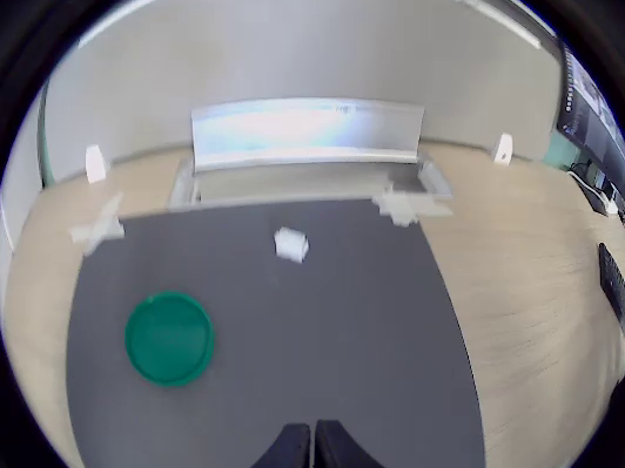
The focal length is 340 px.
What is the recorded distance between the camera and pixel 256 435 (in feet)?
0.62

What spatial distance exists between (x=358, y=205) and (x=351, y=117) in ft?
0.43

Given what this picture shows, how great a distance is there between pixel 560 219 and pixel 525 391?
345 millimetres

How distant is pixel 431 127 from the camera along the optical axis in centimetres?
44.2

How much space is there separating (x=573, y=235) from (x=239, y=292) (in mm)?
526

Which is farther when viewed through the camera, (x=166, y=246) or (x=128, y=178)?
(x=128, y=178)

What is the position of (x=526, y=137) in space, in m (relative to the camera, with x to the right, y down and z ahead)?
(0.394, -0.193, 0.447)

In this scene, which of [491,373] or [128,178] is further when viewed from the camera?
[128,178]

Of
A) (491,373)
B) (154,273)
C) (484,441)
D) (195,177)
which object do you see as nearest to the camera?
(484,441)

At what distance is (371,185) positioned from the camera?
0.40 metres

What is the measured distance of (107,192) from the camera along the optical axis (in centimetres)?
36.8

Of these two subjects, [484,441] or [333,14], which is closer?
[484,441]

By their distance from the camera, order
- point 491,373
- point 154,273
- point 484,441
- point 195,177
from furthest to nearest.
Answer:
point 195,177 → point 154,273 → point 491,373 → point 484,441

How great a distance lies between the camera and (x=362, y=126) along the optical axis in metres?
0.42

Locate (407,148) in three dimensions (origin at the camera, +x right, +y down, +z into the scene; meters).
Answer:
(0.133, -0.125, 0.444)

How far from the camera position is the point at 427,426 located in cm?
19.5

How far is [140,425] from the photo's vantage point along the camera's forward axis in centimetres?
17.4

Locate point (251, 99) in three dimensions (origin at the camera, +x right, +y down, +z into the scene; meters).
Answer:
(-0.079, -0.176, 0.384)

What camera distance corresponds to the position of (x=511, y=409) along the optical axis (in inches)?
7.70

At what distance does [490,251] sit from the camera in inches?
12.89

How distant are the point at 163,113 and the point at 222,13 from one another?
0.563 ft

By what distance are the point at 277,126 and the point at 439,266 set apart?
0.26m

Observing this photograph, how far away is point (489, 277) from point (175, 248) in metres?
0.32
